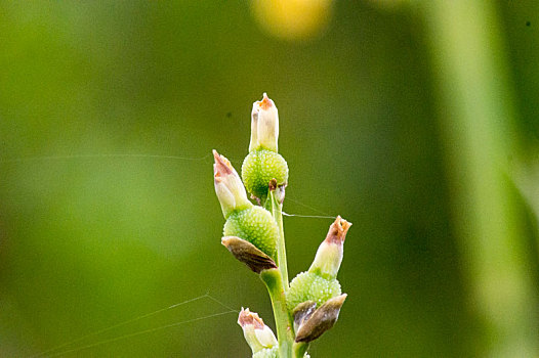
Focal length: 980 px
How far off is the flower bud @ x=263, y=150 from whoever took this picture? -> 0.202 m
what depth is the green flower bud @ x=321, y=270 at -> 0.193 m
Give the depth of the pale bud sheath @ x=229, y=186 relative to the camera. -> 0.198 m
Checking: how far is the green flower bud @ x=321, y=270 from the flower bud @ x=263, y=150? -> 0.028 m
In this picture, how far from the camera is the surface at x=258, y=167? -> 0.200 m
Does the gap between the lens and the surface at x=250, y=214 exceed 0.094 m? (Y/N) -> Y
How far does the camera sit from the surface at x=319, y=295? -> 0.189 m
